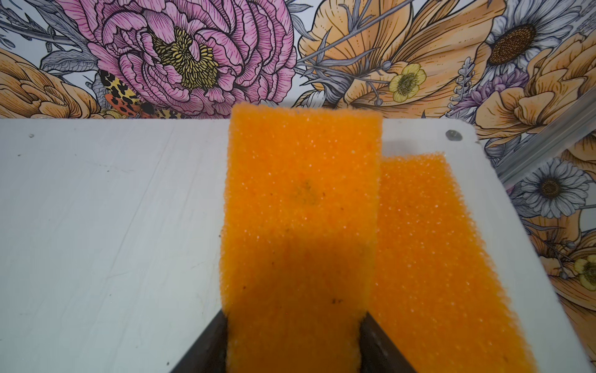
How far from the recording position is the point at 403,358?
6.4 cm

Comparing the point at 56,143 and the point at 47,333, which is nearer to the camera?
the point at 47,333

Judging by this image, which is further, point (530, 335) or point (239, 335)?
point (530, 335)

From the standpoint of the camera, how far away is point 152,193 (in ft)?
0.532

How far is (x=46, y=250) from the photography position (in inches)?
5.68

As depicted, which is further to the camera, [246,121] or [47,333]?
[47,333]

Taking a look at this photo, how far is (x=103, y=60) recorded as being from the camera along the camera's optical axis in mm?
351

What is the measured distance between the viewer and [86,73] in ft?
1.212

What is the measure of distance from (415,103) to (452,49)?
9.0 centimetres

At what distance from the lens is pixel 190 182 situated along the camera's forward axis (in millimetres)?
165

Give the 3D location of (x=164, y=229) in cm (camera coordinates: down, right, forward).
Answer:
(2.1, -9.0, 14.7)

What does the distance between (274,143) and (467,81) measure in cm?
45.5

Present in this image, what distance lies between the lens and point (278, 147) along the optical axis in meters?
0.080

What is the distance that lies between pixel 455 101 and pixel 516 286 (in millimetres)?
397

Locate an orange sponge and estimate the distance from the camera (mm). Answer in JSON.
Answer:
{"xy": [300, 226], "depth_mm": 77}

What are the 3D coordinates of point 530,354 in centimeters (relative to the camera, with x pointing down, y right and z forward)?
(7.2, 11.8, 10.2)

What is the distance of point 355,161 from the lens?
8.1 centimetres

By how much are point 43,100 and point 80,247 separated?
49.2 cm

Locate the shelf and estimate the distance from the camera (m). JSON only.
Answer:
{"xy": [96, 210], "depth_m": 0.158}
